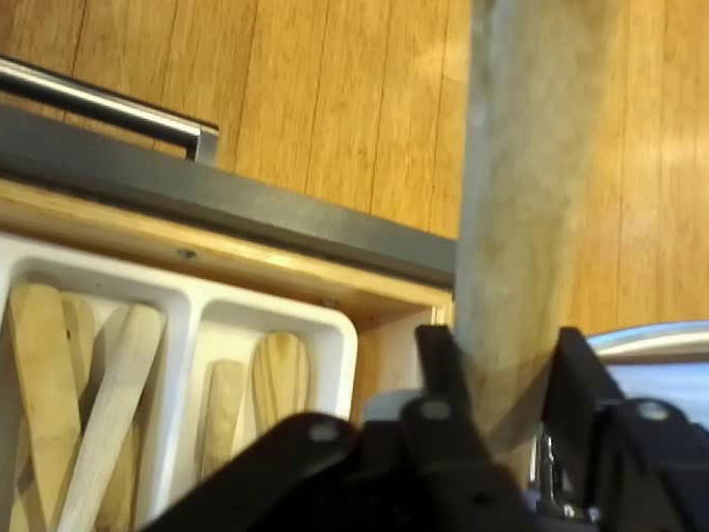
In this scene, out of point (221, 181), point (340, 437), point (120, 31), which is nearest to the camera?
point (340, 437)

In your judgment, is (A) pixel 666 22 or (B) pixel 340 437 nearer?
(B) pixel 340 437

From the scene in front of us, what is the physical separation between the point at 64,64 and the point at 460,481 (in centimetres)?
119.4

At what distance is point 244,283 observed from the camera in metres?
0.41

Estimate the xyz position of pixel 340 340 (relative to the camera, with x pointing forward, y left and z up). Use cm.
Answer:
(43.9, 0.8, -4.3)

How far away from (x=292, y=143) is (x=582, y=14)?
4.128 feet

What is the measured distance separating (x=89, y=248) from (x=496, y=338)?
267 millimetres

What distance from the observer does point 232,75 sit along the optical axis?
130.8 cm

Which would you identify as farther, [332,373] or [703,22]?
[703,22]

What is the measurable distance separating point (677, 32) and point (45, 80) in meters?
1.98

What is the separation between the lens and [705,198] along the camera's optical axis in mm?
1966

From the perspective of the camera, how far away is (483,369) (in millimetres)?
156

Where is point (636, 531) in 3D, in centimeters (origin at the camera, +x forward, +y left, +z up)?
(11.0, -4.1, -3.8)

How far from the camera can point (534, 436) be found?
16.8cm

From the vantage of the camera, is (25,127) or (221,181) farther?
(221,181)

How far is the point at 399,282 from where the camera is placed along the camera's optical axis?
1.348 feet

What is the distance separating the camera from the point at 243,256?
0.37 metres

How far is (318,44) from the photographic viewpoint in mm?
1411

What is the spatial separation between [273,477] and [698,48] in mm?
2199

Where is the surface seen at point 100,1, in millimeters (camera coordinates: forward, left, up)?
(1198, 388, 403)

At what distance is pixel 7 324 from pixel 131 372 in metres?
0.06

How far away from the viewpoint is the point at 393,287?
40.9cm

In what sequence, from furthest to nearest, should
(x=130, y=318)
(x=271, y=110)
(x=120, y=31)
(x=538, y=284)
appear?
1. (x=271, y=110)
2. (x=120, y=31)
3. (x=130, y=318)
4. (x=538, y=284)
